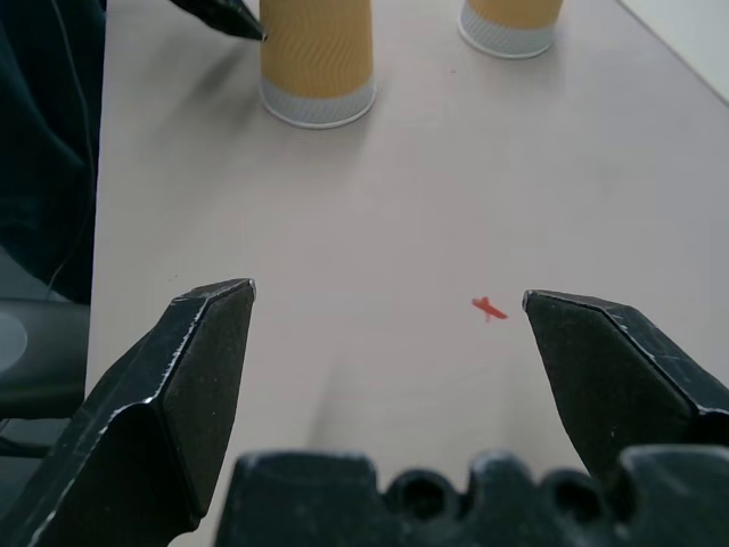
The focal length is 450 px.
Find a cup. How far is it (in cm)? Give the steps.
Location: (317, 82)
Opposite edges: (262, 64), (372, 63)
Size in the image = √((372 − 262)² + (64 − 63)²) = 110 px
Real size ≈ 6.2 cm
Depth = focal length × real size / size in the image = 450 × 6.2 / 110 = 25.4 cm
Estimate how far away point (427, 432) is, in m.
0.180
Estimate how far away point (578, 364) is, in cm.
8.2
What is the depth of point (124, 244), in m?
0.224
